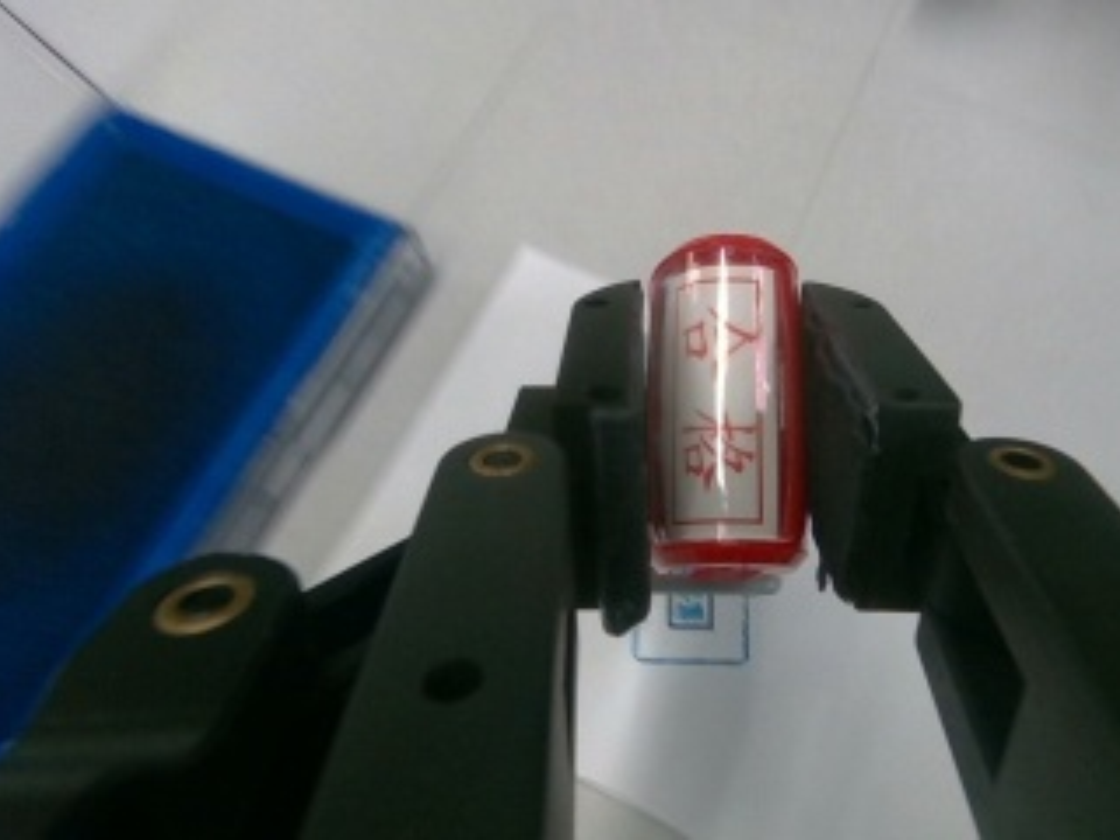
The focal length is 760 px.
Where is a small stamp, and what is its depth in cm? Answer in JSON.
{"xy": [726, 411], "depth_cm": 10.1}
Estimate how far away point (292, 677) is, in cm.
6.2
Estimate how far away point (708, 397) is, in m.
0.10
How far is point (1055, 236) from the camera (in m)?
0.20
